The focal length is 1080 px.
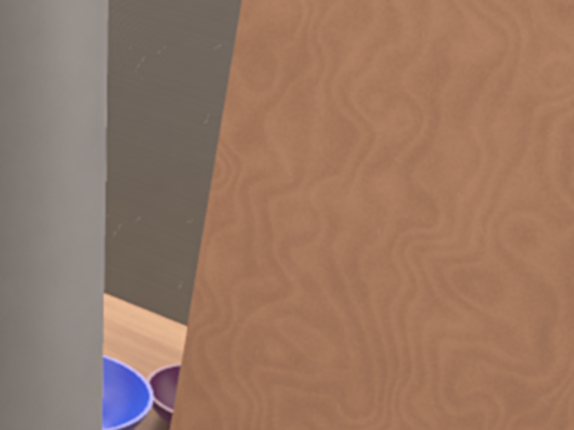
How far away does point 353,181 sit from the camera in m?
0.574

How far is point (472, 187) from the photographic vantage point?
1.817ft

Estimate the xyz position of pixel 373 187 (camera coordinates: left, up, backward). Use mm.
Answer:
(-46, 14, -571)

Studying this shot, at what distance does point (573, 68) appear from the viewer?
0.524 meters

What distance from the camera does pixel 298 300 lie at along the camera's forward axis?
0.601m

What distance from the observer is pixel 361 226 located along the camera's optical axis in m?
0.579

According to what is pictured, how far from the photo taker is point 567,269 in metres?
0.547

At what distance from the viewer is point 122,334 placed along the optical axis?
1.105 metres

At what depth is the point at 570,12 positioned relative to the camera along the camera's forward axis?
519 mm

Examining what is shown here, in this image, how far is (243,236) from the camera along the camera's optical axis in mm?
603
